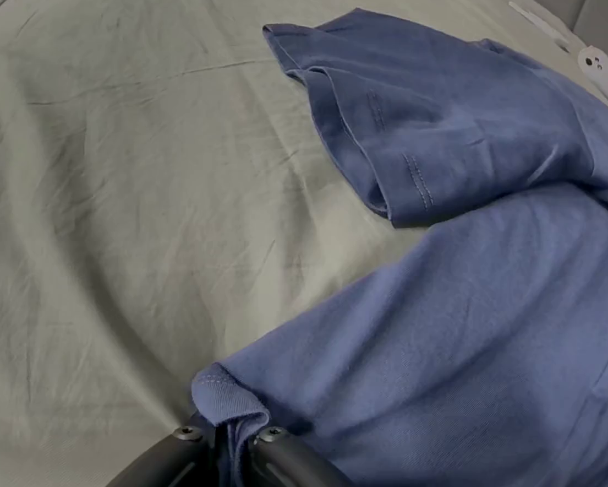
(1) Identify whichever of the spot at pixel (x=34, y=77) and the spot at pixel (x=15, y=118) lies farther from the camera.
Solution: The spot at pixel (x=34, y=77)
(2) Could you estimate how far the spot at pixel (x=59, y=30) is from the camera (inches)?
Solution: 7 in
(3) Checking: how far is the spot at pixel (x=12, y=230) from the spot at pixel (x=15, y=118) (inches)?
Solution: 3 in
